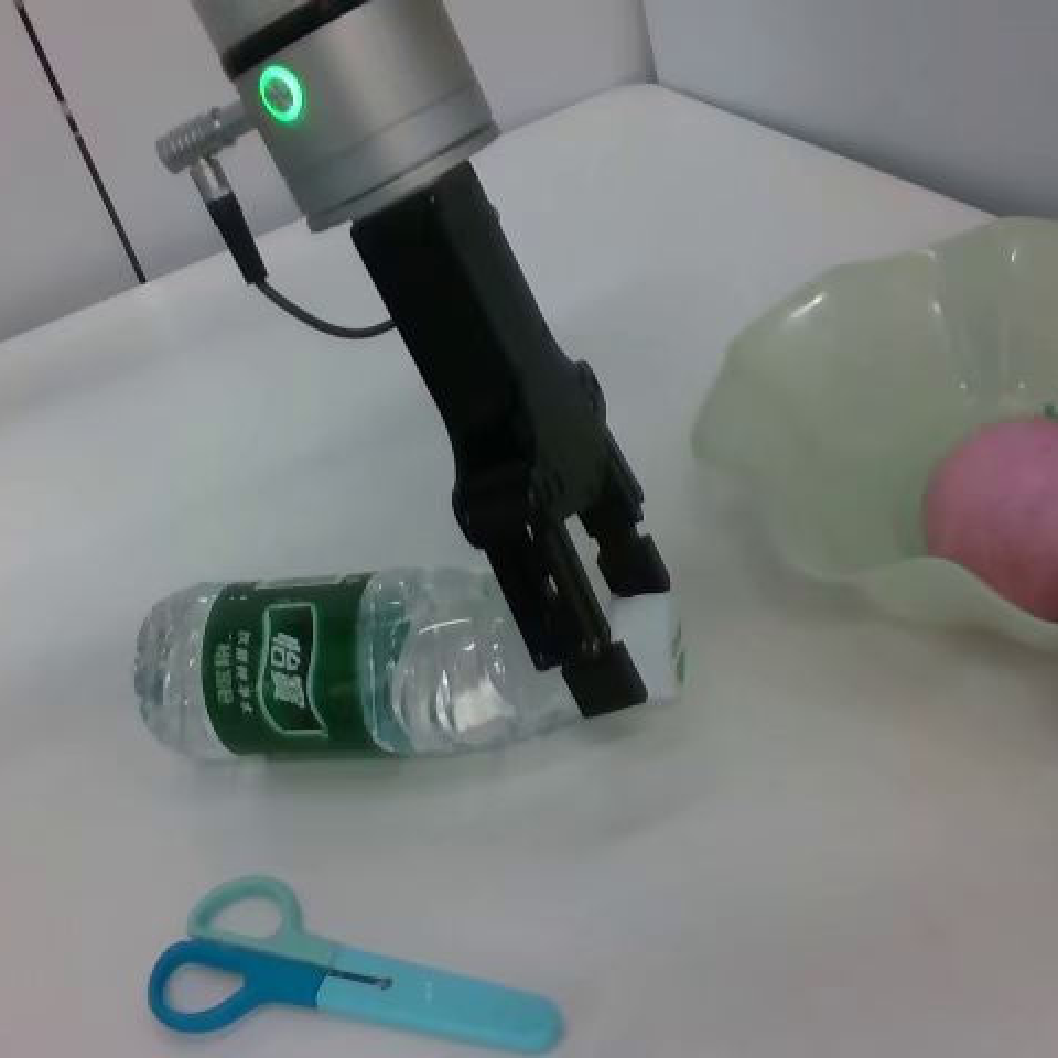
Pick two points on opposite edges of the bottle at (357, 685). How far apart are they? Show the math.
True span ≈ 5.6 cm
Edges: (355, 577), (359, 753)
Span in pixels = √((359 − 355)² + (753 − 577)²) = 176 px
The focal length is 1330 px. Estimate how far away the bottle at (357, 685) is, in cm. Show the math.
Distance from the camera = focal length × true span ÷ span in pixels = 1330 × 5.6 ÷ 176 = 42.3 cm
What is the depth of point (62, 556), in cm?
60.1
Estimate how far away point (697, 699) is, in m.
0.432
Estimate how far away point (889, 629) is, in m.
0.435
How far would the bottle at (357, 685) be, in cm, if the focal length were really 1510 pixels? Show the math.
Distance from the camera = focal length × true span ÷ span in pixels = 1510 × 5.6 ÷ 176 = 48.0 cm
